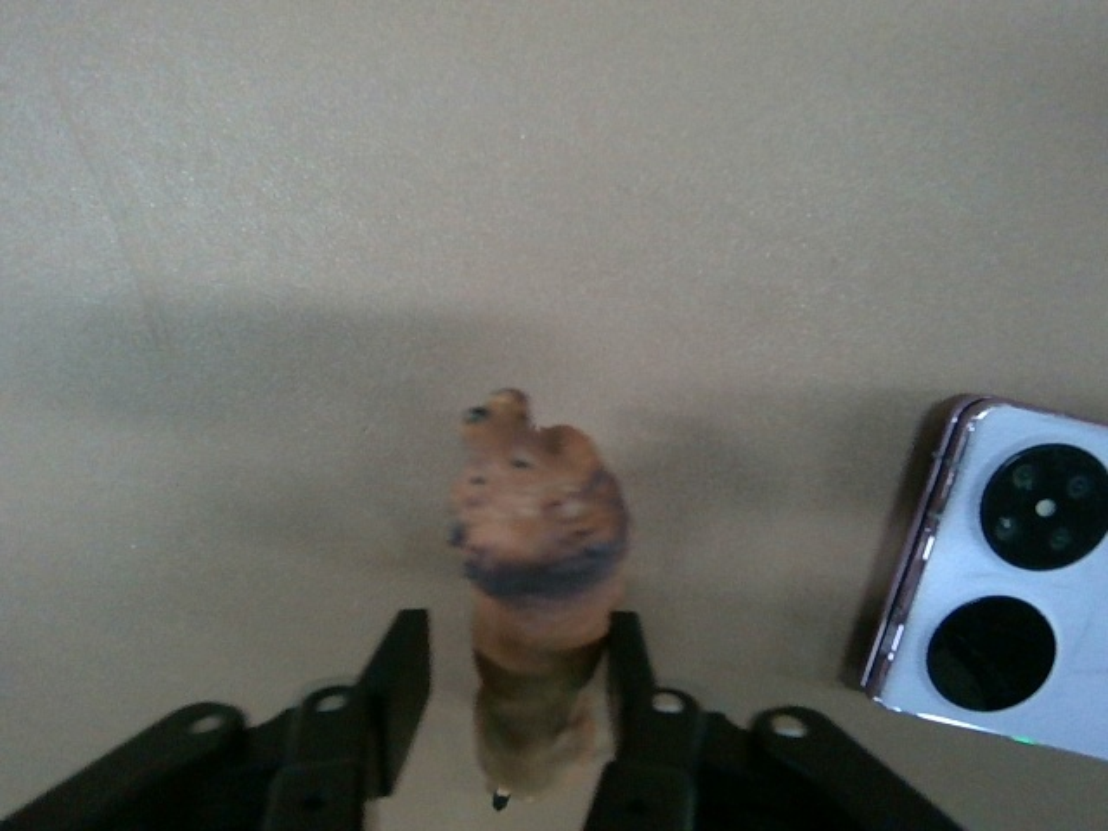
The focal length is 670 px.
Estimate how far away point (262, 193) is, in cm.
17.2
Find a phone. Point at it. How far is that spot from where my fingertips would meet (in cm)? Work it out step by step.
Where the fingertips would meet: pixel (517, 676), depth: about 16.4 cm
Phone: pixel (991, 641), depth: about 16.9 cm
Forward = object depth - fingertip depth = 16.9 - 16.4 = 0.5 cm
Right of the fingertips: about 12.0 cm
Down from the fingertips: about -0.7 cm
Total distance = sqrt(forward^2 + right^2 + down^2) = sqrt(0.5^2 + 12.0^2 + (-0.7)^2) = 12.0 cm
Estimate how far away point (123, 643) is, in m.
0.194
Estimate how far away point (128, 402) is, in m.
0.182
